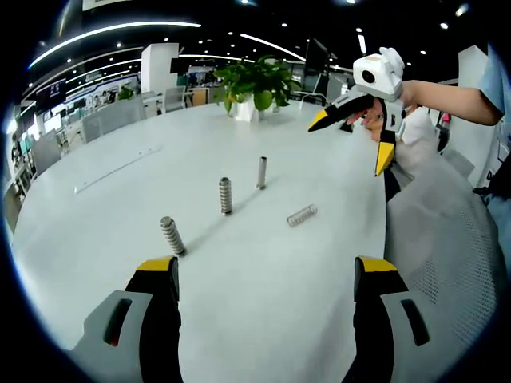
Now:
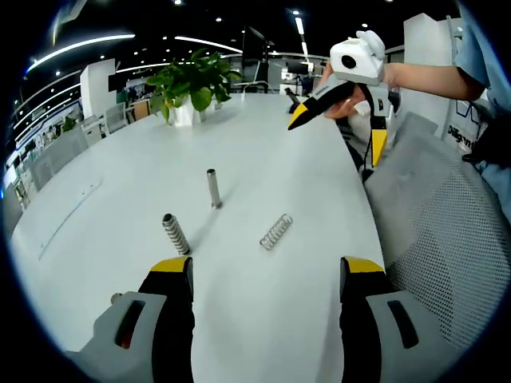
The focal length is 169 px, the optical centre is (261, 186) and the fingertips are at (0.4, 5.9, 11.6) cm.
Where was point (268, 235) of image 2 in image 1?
[295, 216]
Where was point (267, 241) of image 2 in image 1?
[293, 220]
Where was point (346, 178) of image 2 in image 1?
[373, 191]
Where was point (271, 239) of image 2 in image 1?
[296, 220]
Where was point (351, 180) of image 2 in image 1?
[376, 194]
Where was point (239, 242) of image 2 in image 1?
[271, 216]
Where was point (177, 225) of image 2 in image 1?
[229, 188]
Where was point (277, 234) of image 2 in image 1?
[302, 217]
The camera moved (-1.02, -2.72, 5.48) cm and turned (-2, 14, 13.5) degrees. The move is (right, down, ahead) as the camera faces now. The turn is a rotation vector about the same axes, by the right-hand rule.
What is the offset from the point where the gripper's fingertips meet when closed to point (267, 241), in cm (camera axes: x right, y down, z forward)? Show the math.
Same point in image 1: (293, 220)
Lens distortion: small
With the camera's turn undone = (293, 220) rotated by (2, -14, -13.5) degrees = (258, 210)
Parallax in y = 210 − 241 = -31 px
Pixels from centre = 210 − 186 = 24 px
Depth = (focal length × move down − pixels from centre × move ahead) / parallax = (169 × (-2.72) − 24 × 5.48) / (-31) = (-459.68 − 131.52) / (-31) = -591.2 / (-31) = 19.1 cm
Right of the camera ≈ 0.7 cm
Down from the camera ≈ 6.5 cm
From the fingertips = (right, down, depth) − fingertips = (0.7, 6.5, 19.1) − (0.4, 5.9, 11.6) = (0.3, 0.6, 7.5) cm
Between the fingers? no
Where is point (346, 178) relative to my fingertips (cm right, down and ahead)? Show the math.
Same point in image 1: (373, 191)
Lens distortion: too large to triangulate
Estimated depth ≈ 29.8 cm
Right of the camera ≈ 16.4 cm
Down from the camera ≈ -1.6 cm
From the fingertips = (right, down, depth) − fingertips = (16.4, -1.6, 29.8) − (0.4, 5.9, 11.6) = (16.0, -7.5, 18.2) cm
Between the fingers? no
